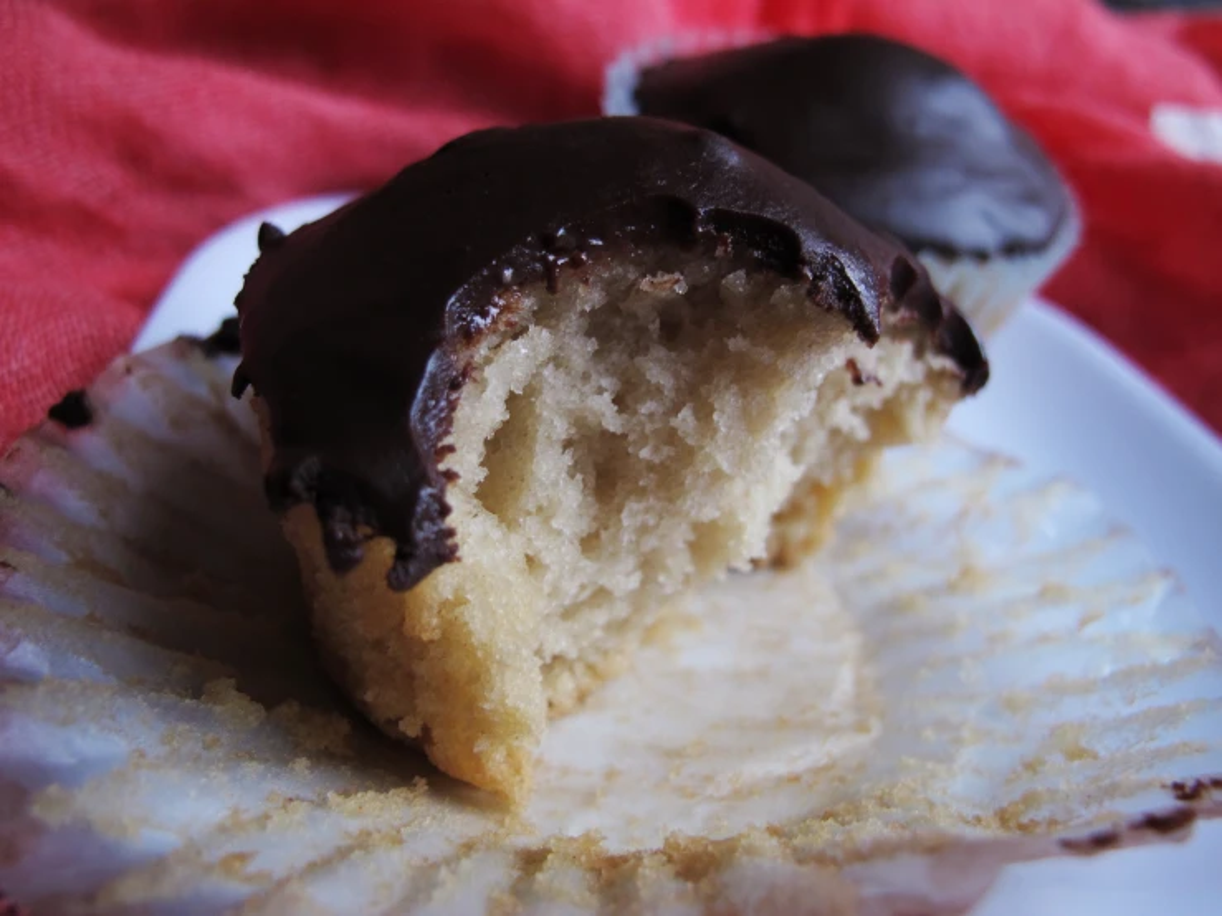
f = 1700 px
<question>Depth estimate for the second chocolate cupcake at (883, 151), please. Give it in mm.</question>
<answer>207</answer>
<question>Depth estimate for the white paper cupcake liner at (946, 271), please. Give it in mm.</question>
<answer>213</answer>
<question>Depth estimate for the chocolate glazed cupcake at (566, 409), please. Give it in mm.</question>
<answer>155</answer>
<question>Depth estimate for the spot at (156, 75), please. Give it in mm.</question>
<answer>228</answer>
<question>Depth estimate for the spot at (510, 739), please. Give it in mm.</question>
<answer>157</answer>
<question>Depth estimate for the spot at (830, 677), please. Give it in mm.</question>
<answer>185</answer>
